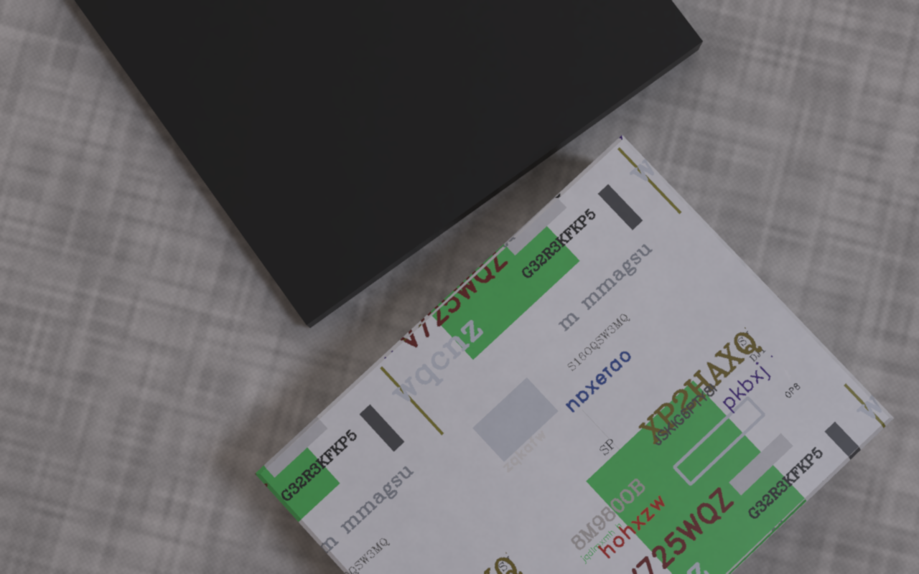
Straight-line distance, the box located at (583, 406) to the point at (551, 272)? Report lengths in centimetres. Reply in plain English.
Roughly 2.5 cm.
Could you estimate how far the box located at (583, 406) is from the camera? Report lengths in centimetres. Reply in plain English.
Somewhere near 28.5 cm.
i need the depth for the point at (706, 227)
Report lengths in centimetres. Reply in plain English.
It's about 28.9 cm away.
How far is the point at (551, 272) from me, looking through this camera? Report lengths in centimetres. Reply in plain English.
The camera is 28.8 cm from the point at (551, 272).
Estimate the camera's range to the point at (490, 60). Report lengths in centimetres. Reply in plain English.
The depth is 31.7 cm.
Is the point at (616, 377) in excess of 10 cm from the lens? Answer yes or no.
yes
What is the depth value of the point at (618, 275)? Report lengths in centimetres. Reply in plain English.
28.8 cm from the camera.
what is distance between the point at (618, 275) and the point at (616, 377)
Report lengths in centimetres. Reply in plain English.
1.9 cm or so.
